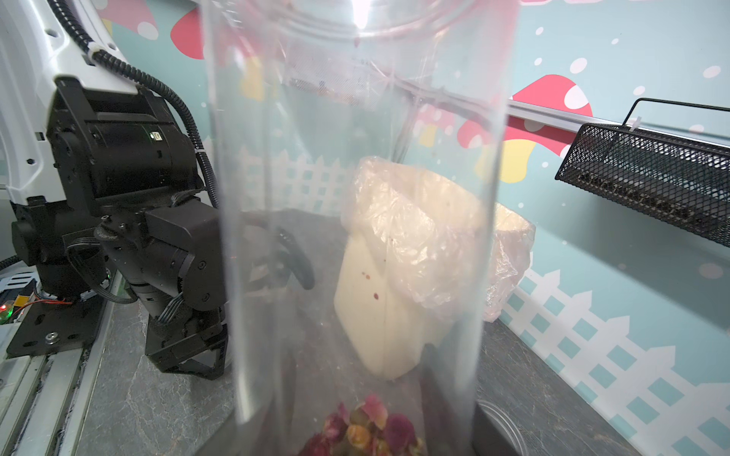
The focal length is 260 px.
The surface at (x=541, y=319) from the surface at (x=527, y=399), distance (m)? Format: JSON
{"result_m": 0.194}
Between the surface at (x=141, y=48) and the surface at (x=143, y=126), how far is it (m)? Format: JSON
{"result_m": 0.467}
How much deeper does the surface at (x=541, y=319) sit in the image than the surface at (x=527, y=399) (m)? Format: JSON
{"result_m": 0.131}
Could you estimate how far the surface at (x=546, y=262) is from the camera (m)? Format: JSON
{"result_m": 0.567}
